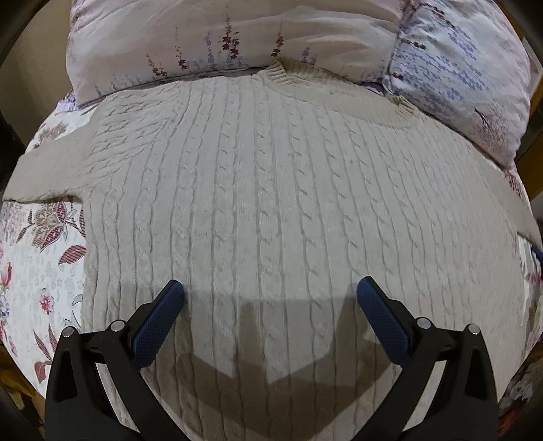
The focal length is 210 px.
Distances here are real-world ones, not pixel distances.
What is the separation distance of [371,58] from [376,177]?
0.20 m

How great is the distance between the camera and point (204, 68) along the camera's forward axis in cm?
20.6

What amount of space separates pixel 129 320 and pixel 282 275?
0.08 meters

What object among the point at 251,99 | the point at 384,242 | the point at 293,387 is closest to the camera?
the point at 293,387

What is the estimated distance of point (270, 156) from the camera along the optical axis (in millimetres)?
153

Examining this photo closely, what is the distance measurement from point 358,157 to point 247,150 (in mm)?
94

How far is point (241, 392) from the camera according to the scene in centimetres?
8.5

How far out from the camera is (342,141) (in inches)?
6.64

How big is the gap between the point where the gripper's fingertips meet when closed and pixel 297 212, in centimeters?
4.5

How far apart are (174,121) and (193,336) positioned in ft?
0.57

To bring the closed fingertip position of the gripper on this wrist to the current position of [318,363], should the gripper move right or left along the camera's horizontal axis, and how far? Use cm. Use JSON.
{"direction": "right", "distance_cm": 2.8}

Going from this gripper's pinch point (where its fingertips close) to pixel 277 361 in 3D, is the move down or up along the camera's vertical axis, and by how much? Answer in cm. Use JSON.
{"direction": "down", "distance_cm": 4.1}

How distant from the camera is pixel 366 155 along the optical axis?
0.16 m

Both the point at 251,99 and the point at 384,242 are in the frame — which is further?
the point at 251,99

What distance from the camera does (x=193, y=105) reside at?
0.570 ft

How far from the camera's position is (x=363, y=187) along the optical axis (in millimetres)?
148

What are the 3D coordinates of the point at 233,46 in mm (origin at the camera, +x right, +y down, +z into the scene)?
(-41, -205, 179)

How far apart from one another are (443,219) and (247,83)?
0.802 feet

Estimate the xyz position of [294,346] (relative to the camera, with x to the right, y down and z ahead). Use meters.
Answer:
(0.014, 0.068, 0.099)

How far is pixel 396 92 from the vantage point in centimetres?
22.1

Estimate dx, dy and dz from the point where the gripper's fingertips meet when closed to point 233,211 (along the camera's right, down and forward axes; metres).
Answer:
(-0.023, -0.041, 0.002)

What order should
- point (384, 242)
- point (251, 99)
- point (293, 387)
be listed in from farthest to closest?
point (251, 99) > point (384, 242) > point (293, 387)

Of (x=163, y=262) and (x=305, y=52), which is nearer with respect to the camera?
(x=163, y=262)

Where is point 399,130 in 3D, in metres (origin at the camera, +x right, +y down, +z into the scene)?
(0.151, -0.106, 0.192)

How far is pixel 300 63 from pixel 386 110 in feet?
0.41

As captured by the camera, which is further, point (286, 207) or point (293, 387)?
point (286, 207)

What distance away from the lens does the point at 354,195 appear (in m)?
0.14
